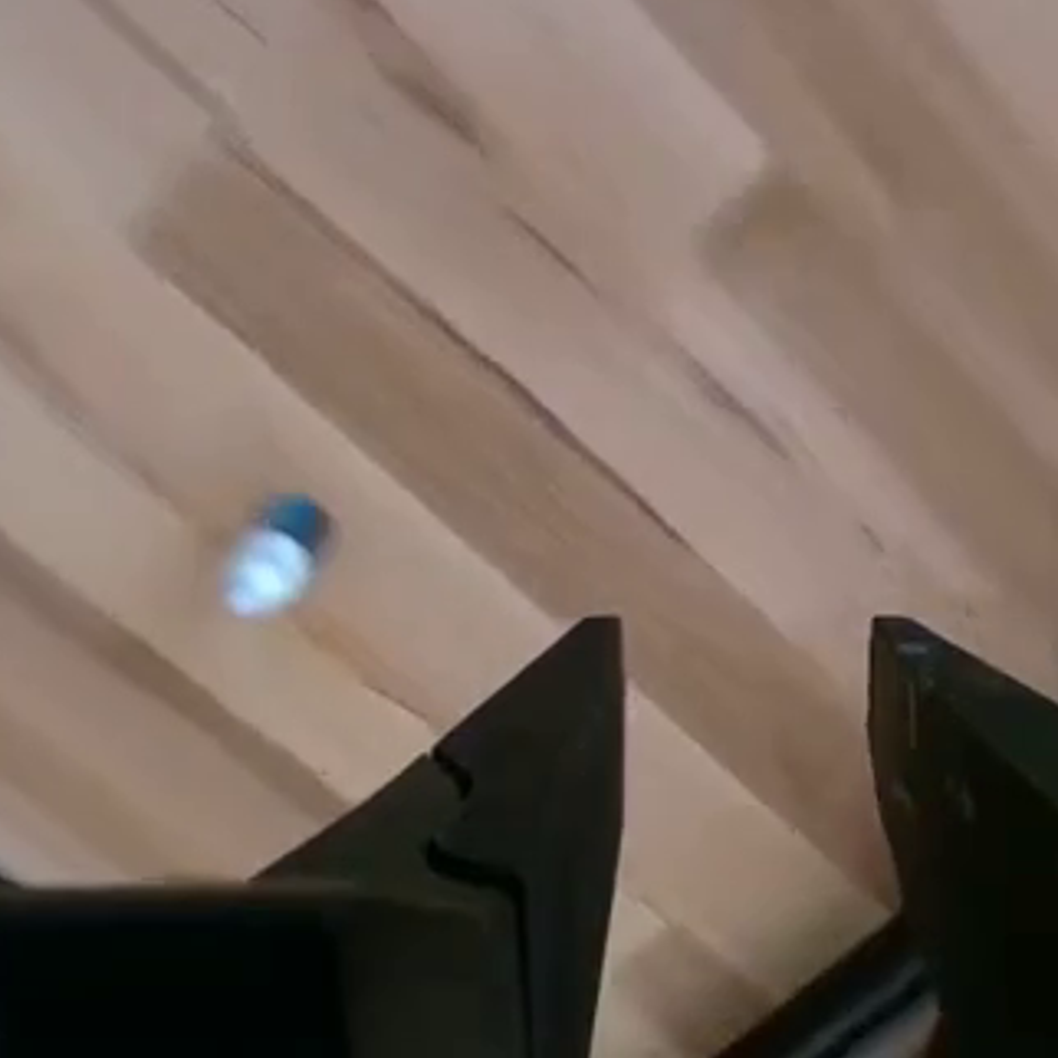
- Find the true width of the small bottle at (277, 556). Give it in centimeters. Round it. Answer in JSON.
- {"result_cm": 2}
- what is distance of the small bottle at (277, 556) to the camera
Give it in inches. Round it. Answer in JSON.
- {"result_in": 10}
